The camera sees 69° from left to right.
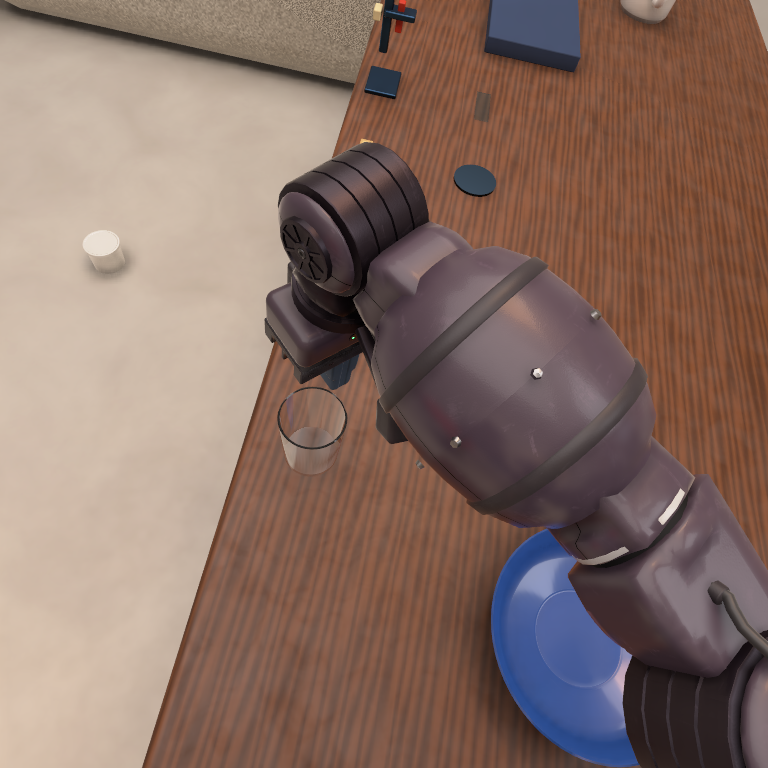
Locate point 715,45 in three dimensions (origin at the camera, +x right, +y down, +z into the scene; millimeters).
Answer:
(799, -816, 1333)

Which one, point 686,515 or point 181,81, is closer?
point 686,515

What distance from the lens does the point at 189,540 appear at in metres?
1.372

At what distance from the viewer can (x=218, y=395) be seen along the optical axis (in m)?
1.574

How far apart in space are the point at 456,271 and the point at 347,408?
467 millimetres

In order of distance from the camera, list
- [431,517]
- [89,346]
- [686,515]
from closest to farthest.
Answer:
[686,515]
[431,517]
[89,346]

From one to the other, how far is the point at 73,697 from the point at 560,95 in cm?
163.5

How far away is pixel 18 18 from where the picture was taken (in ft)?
7.478

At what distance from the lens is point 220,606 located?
23.25 inches

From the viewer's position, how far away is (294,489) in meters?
0.663

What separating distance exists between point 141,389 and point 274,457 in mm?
1032

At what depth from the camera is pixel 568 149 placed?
41.63 inches

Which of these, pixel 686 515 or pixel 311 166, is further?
pixel 311 166

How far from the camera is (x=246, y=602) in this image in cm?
59.6

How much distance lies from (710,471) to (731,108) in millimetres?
906

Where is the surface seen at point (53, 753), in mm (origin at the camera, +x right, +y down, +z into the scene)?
(-678, 759, 1135)

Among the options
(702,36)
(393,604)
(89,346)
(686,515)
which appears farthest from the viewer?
(89,346)

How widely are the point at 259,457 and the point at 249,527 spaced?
0.282 ft

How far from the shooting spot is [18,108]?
2026 mm

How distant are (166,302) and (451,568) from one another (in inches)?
54.29

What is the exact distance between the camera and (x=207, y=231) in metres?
1.862

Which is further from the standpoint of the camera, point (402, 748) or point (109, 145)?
point (109, 145)

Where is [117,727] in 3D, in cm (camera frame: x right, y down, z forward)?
(-56.4, 72.7, 117.0)
